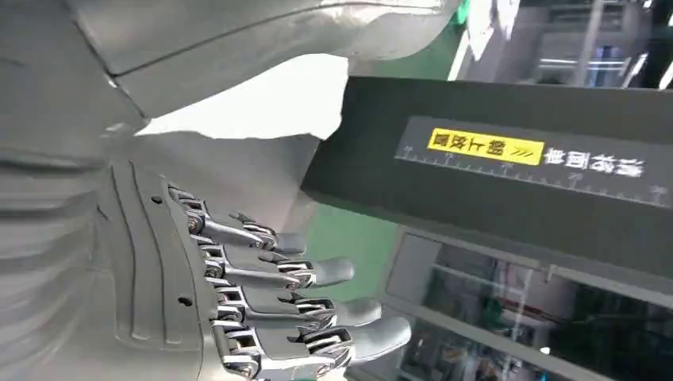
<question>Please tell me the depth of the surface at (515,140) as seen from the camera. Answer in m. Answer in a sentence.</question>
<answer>From the viewpoint of this photo, the surface at (515,140) is 0.286 meters away.</answer>
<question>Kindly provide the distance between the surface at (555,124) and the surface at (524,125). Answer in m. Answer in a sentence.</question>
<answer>Between the surface at (555,124) and the surface at (524,125), the distance is 0.023 meters.</answer>
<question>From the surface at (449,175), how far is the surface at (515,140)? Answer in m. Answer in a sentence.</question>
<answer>A string stretched from the surface at (449,175) to the surface at (515,140) would measure 0.060 meters.</answer>
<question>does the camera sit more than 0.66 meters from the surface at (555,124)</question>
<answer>No</answer>
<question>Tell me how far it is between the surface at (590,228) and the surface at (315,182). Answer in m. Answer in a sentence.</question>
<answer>From the surface at (590,228) to the surface at (315,182) it is 0.233 meters.</answer>
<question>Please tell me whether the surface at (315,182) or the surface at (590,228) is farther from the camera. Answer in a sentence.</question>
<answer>Between the surface at (315,182) and the surface at (590,228), the one lying at greater depth is the surface at (315,182).</answer>
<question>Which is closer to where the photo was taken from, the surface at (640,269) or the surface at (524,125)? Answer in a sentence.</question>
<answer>Comparing the surface at (640,269) and the surface at (524,125), the smaller distance from the camera belongs to the surface at (640,269).</answer>
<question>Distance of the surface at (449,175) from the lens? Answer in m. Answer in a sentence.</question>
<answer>From where the picture was taken, the surface at (449,175) is about 0.297 meters away.</answer>
